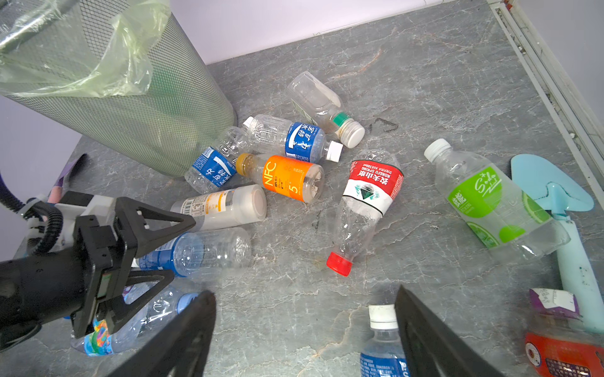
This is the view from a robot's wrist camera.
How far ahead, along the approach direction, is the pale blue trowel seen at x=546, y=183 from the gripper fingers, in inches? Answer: 6.5in
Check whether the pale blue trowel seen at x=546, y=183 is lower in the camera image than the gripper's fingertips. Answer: no
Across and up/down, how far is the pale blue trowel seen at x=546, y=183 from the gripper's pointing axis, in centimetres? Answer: 29.7cm to the right, 3.1cm down
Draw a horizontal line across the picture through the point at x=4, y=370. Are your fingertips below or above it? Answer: above
